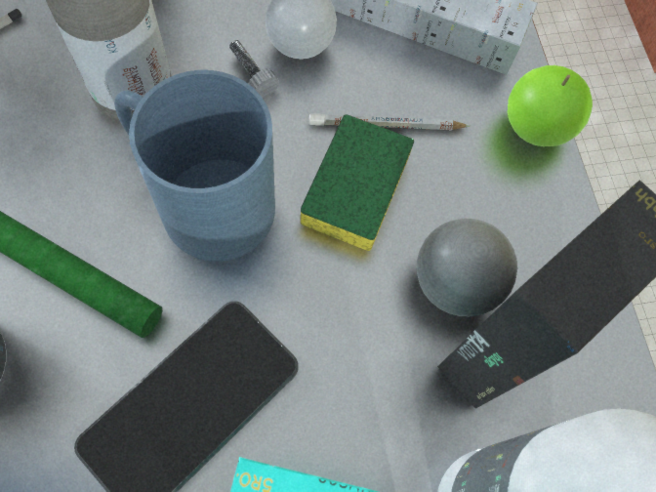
- The spot at pixel (242, 136) or the box at (570, 296): which one is nearer the camera? Answer in a sentence.
- The box at (570, 296) is the nearer one.
- Find the distance between the phone at (187, 405) and the camera. [cm] Tell me briefly.
- Roughly 43.8 cm.
- Who's farther from the camera here, the spot at pixel (512, 360) or the spot at pixel (247, 358)? Answer in a sentence.
- The farther one is the spot at pixel (247, 358).
